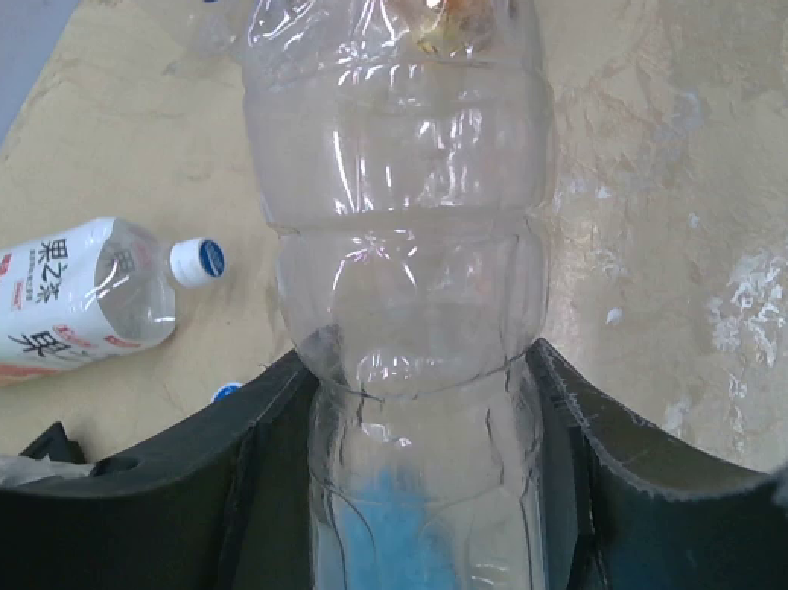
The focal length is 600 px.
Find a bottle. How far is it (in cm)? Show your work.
Position in the image: (64, 300)
Edge pixels: (71, 229), (105, 356)
Apparent size = √((105 - 71)² + (356 - 229)²) = 131 px
Real size ≈ 8.4 cm
Depth = focal length × real size / apparent size = 600 × 8.4 / 131 = 38.5 cm
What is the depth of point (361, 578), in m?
0.093
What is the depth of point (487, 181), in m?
0.091
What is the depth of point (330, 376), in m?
0.092
